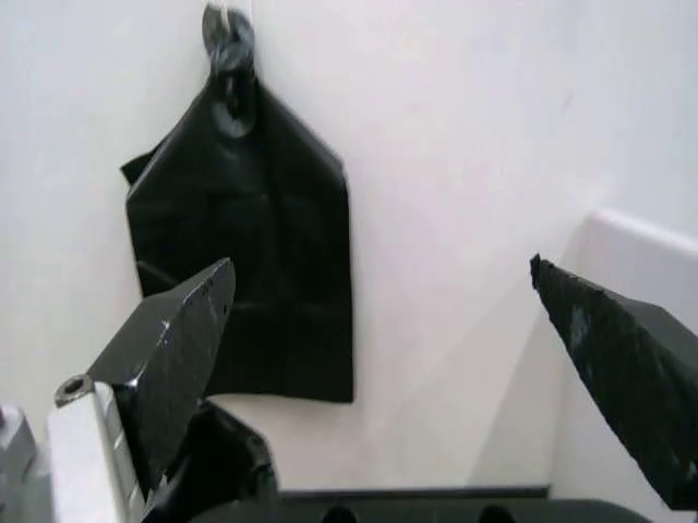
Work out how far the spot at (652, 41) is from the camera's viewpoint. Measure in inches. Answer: roughly 18.1 in
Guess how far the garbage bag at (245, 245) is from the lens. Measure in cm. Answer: roughly 49.1 cm
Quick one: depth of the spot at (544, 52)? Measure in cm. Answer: roughly 46.4 cm
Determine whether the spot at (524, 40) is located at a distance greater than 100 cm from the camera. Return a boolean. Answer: false
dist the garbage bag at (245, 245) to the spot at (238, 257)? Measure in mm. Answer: roughly 18 mm
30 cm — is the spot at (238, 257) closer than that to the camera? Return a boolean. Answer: false
